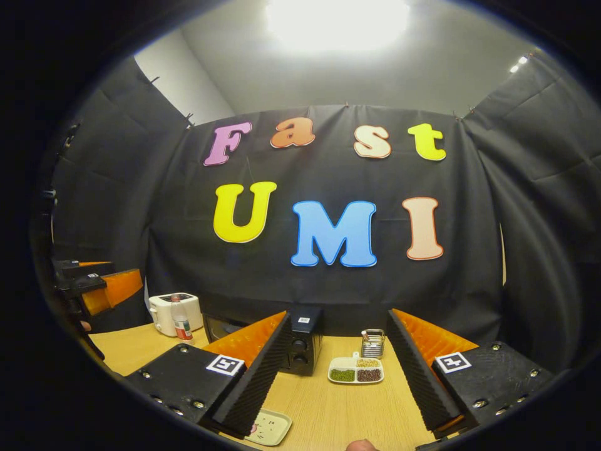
Which is closer: the point at x=283, y=269, the point at x=365, y=107?
The point at x=283, y=269.
nearer the camera? the point at x=195, y=255 or the point at x=228, y=326
The point at x=228, y=326.
Please determine whether the point at x=480, y=202 is closer to the camera than the point at x=249, y=155. (yes/no)
Yes.
So how far away from us is the point at x=357, y=81 in this picture?
66.8in.
dist the point at x=365, y=107 to the point at x=480, y=202?
37.0in.
Next, the distance between the point at x=249, y=155 and the point at x=357, y=81.
72.0in.
